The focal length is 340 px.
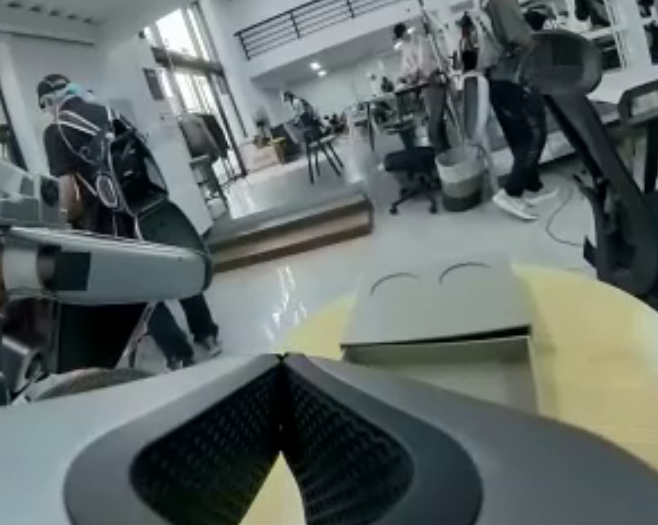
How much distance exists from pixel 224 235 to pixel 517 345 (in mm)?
3312

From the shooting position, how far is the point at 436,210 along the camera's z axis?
276.4cm

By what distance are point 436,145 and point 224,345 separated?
2.294m

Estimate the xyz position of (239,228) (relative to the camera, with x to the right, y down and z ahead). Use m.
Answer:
(-0.915, -0.336, 3.408)

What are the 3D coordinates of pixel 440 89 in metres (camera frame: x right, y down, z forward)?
(0.978, -1.421, 2.579)

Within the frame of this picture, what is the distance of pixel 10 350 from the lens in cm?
14.1

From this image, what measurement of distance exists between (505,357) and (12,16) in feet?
11.975

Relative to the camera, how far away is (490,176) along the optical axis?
2637 millimetres

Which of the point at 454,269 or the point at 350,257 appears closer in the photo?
the point at 454,269

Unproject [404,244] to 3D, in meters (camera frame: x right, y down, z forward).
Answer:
(0.546, -0.123, 2.461)

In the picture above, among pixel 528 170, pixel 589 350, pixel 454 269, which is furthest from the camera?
pixel 528 170

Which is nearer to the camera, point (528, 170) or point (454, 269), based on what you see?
point (454, 269)

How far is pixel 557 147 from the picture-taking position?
2.642 metres

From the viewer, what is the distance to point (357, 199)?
10.200 ft

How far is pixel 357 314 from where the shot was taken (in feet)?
1.712

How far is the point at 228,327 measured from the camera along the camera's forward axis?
2.209 m

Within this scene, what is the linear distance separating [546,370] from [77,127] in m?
1.733

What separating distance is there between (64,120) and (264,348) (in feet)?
5.129

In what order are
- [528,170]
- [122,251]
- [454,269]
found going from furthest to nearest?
[528,170] > [454,269] > [122,251]

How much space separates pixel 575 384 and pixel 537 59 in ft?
2.697

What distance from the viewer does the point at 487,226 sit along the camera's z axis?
2.287m

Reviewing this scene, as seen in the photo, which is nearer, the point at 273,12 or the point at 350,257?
the point at 350,257

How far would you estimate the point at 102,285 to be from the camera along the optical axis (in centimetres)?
14.3
